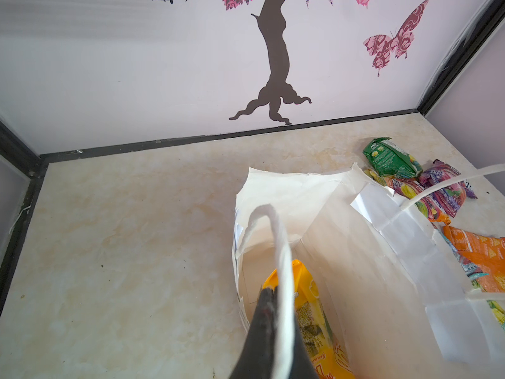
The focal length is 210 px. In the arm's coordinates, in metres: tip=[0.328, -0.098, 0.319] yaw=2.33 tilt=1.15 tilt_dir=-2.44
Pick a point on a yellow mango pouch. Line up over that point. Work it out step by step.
Yellow mango pouch: pixel (326, 351)
Going straight down, the gripper lands at: (249, 346)
Offset right in the picture ≈ 0.094 m
Offset up in the picture ≈ -0.010 m
Picture right, in the arm's axes = (cos(yaw), sin(yaw)) = (cos(2.33), sin(2.33)) = (-0.688, 0.725)
Picture up, in the arm's axes = (-sin(yaw), cos(yaw)) = (-0.725, -0.688)
Move = offset right × picture right + offset up × picture up = 0.094 × (-0.688, 0.725) + (-0.010) × (-0.725, -0.688) = (-0.057, 0.075) m
New position = tip + move = (0.328, -0.098) + (-0.057, 0.075) = (0.271, -0.023) m
Distance to move = √((-0.057)² + 0.075²) = 0.094 m
Already lined up (within 0.02 m)? 0.094 ≥ 0.02, so no
